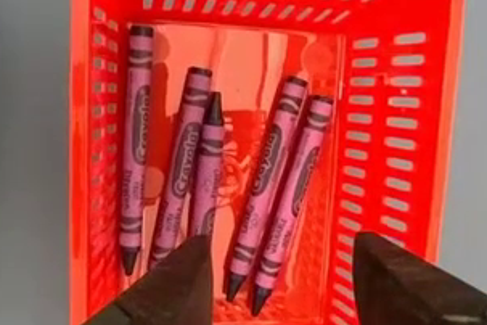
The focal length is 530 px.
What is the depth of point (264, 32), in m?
0.200
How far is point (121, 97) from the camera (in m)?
0.190
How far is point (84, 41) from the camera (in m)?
0.136
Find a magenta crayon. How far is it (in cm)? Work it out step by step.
Pixel: (291, 95)
Endpoints: (229, 300), (296, 77)
Span in the image = √((296 − 229)² + (300 − 77)²) = 233 px
Actual span ≈ 9.1 cm
Depth = focal length × actual span / span in the image = 530 × 9.1 / 233 = 20.7 cm
